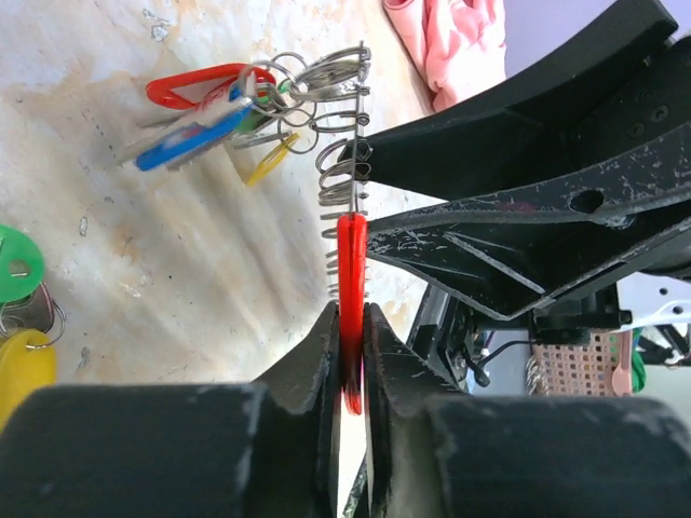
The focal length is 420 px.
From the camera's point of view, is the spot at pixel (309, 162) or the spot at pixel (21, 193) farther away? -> the spot at pixel (309, 162)
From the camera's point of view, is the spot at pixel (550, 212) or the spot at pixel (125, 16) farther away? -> the spot at pixel (125, 16)
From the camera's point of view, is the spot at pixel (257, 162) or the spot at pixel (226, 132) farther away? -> the spot at pixel (257, 162)
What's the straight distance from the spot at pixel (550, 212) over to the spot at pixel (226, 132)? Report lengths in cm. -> 10.9 cm
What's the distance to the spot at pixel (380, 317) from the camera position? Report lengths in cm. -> 12.8 cm
